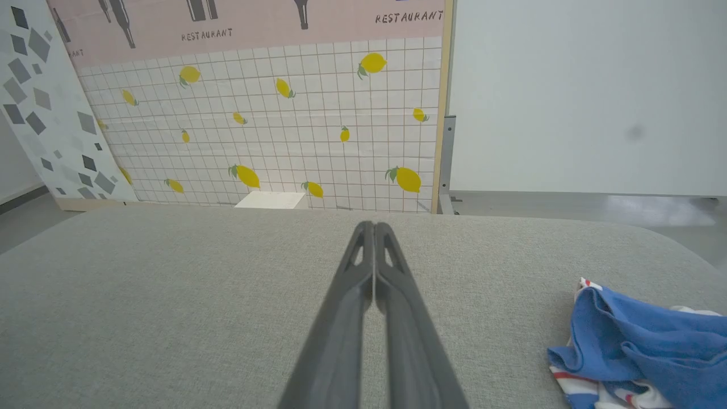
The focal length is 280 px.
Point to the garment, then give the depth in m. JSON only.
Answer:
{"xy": [641, 346], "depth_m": 0.179}

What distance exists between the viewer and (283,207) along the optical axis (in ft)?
3.134

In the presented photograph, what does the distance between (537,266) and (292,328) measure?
277 millimetres

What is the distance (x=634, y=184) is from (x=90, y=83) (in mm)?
2010

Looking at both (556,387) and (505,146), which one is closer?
(556,387)

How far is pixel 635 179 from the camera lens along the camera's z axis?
3.215ft

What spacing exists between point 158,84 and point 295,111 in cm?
49.1

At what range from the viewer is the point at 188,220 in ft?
1.549

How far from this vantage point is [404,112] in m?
0.836

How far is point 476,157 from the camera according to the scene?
1.043 meters

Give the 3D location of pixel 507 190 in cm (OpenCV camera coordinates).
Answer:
(55.7, -5.3, 108.4)

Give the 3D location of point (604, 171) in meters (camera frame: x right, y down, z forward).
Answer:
(0.865, -0.115, 0.988)

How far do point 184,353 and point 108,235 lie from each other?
337 mm

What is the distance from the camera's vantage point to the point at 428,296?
286 millimetres

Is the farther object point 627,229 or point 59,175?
point 59,175

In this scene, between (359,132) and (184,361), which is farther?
(359,132)

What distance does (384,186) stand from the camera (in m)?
0.963

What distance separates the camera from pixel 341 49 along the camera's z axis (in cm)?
78.5
